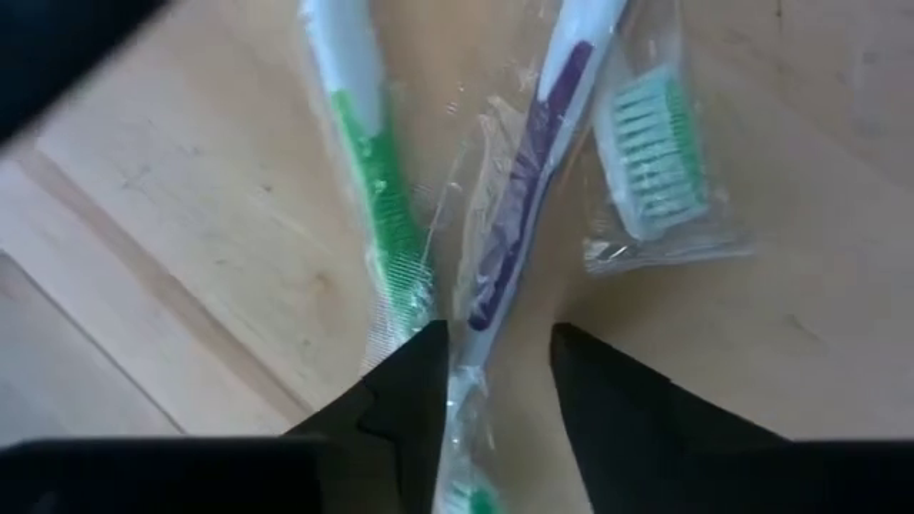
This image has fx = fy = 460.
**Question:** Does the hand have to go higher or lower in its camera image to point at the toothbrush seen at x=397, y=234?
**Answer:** Up.

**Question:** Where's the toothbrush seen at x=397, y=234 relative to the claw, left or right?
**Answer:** Left.

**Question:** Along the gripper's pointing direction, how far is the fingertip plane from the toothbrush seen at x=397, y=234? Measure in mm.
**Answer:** Roughly 5 mm.

